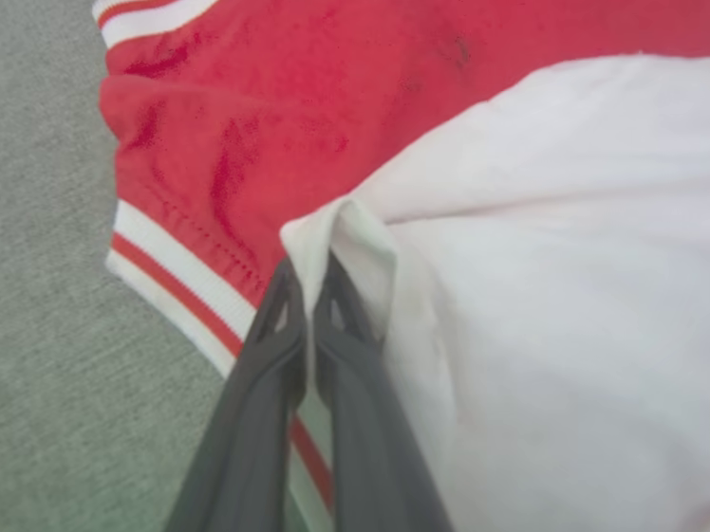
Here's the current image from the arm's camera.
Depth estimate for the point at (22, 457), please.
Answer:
around 10.2 cm
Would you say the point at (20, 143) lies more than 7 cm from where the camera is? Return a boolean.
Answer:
true
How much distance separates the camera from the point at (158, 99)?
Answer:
around 12.9 cm
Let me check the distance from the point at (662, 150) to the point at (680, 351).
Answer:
around 5.1 cm
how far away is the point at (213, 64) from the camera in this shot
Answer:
around 13.6 cm
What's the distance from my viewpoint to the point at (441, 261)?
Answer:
around 11.0 cm
